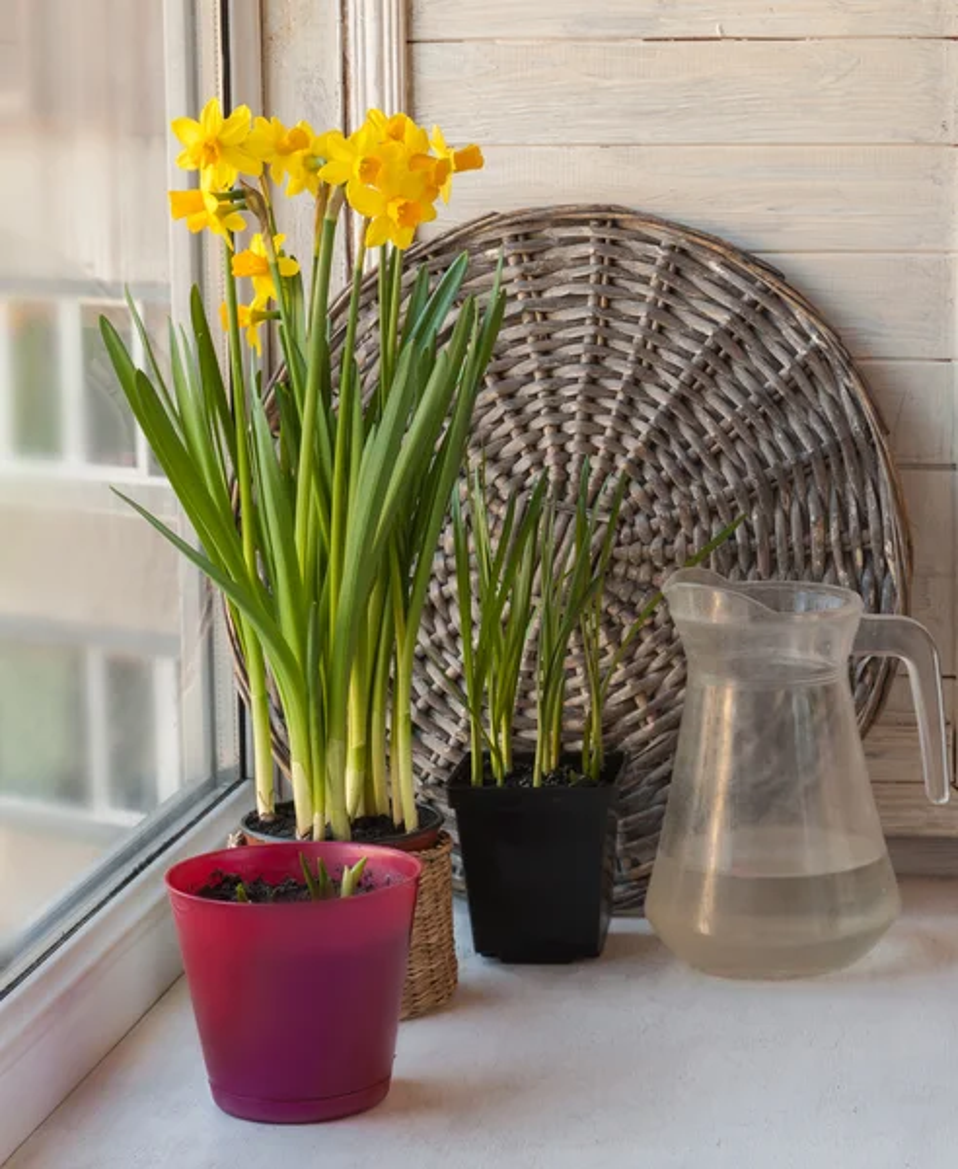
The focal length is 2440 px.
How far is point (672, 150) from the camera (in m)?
1.42
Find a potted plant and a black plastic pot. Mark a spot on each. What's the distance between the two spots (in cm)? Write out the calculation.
Potted plant: pixel (320, 451), depth ≈ 121.1 cm
Black plastic pot: pixel (538, 866), depth ≈ 127.4 cm
Gap in the image plane ≈ 23.9 cm
Depth gap = 127.4 − 121.1 = 6.3 cm
Distance = √(gap in the image plane² + depth gap²) = √(23.9² + 6.3²) = 24.7 cm
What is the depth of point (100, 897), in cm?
124.6
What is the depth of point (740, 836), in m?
1.23
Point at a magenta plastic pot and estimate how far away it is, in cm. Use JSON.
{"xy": [296, 980], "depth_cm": 107.6}
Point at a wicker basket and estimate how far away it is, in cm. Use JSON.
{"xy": [686, 447], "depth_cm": 137.1}
